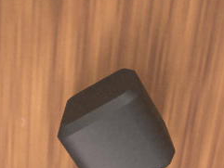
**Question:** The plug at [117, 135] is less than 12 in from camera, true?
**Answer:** Yes

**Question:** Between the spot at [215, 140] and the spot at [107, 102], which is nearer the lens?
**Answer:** spot at [107, 102]

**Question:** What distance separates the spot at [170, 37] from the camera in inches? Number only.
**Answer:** 6.1

